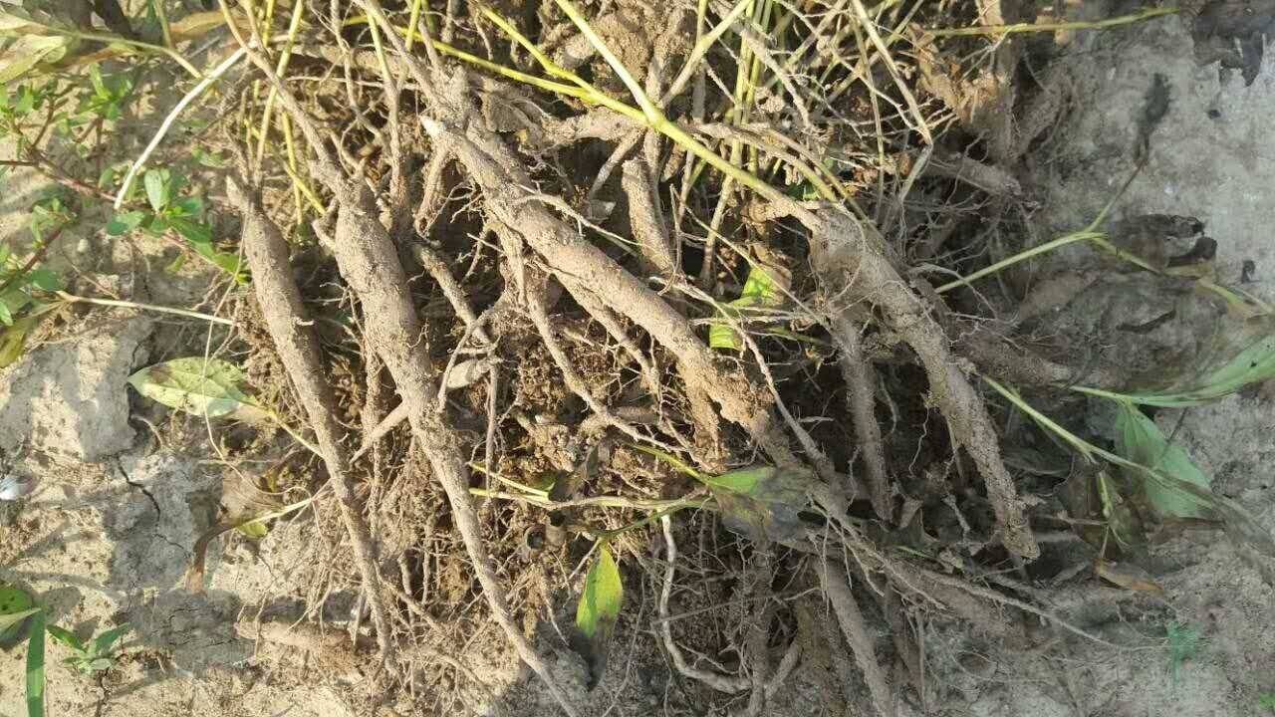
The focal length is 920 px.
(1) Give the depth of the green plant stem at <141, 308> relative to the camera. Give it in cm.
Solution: Around 43.0 cm.
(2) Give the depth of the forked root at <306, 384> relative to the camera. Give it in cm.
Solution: Around 38.7 cm.
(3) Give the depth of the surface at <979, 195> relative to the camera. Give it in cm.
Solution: Around 40.6 cm.
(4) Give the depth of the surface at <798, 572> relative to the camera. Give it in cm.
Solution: Around 40.0 cm.
